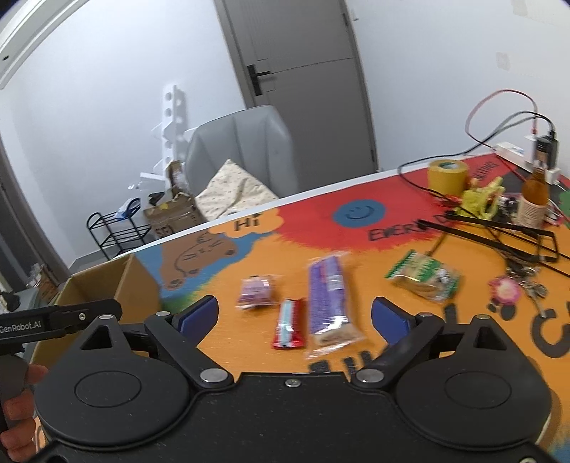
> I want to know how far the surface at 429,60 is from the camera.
84.3 cm
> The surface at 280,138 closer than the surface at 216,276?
no
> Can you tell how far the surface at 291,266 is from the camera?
39.4 cm
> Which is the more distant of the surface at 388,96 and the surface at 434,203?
the surface at 388,96
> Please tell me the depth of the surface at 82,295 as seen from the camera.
34.4 cm
